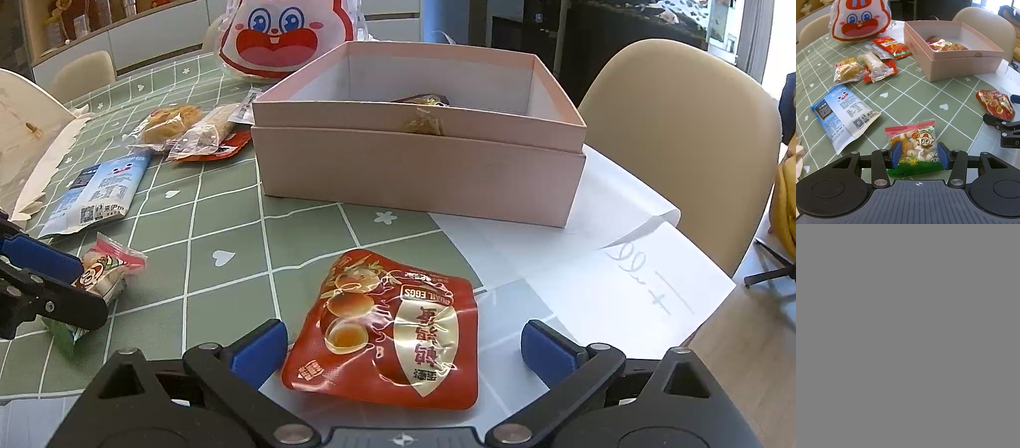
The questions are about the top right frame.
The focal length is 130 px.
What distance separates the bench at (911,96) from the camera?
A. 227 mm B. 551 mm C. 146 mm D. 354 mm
A. 227 mm
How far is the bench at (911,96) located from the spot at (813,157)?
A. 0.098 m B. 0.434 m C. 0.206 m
C. 0.206 m
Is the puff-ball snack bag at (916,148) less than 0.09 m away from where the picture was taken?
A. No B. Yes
A. No
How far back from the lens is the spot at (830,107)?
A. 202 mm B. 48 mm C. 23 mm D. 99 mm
A. 202 mm
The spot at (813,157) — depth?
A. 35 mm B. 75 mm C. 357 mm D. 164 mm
D. 164 mm
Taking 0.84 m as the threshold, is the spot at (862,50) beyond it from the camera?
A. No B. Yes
A. No
